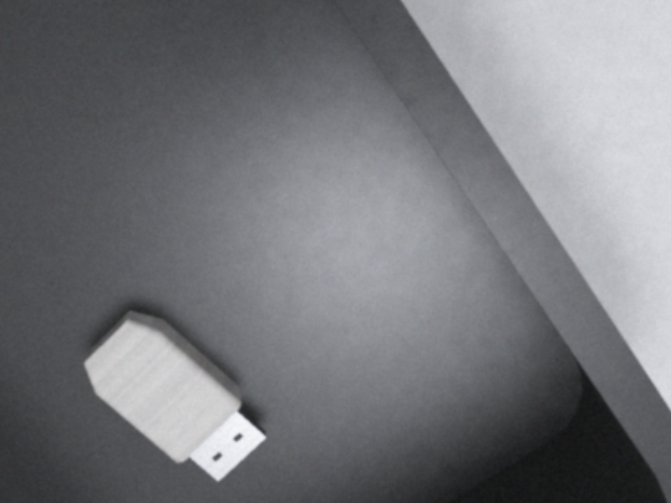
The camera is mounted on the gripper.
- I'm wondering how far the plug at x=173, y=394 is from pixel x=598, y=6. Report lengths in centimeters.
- Roughly 11.1 centimeters
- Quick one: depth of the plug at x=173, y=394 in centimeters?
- Roughly 20.4 centimeters
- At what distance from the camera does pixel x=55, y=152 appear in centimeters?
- Roughly 19.7 centimeters
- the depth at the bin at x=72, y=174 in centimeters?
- Roughly 19.8 centimeters
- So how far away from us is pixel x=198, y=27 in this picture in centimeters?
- Roughly 19.1 centimeters
